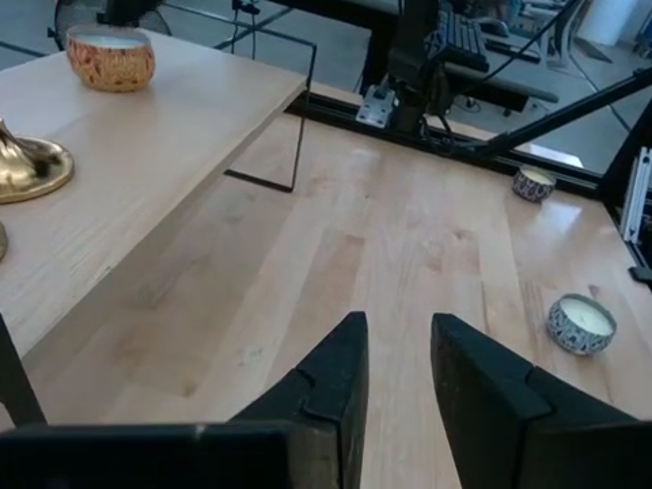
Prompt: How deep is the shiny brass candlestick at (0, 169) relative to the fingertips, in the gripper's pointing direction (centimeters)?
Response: Still 13.3 cm.

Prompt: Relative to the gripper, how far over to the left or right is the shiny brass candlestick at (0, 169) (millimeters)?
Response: Maybe 198 mm left.

